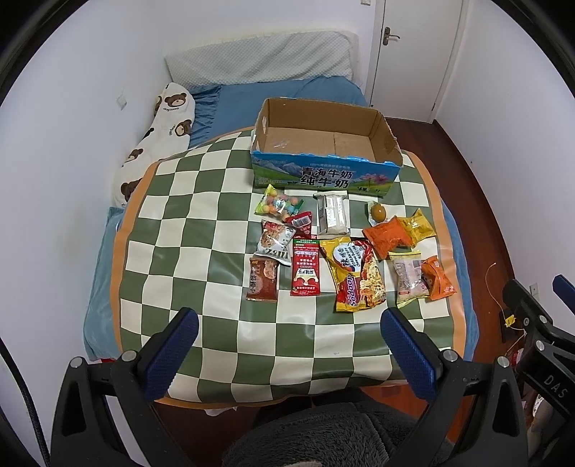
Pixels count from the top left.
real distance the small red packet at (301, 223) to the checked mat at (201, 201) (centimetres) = 23.5
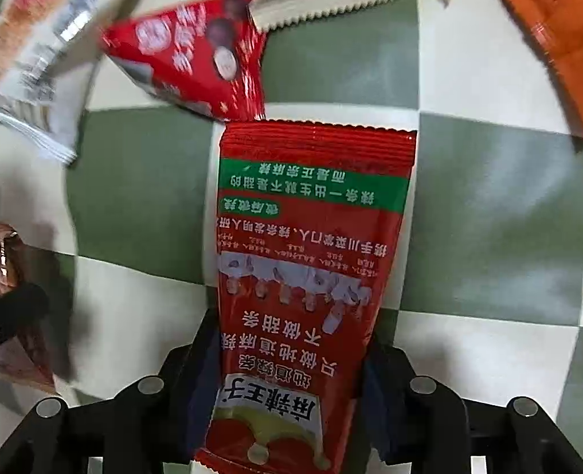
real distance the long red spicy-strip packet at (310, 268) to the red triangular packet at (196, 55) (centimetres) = 8.9
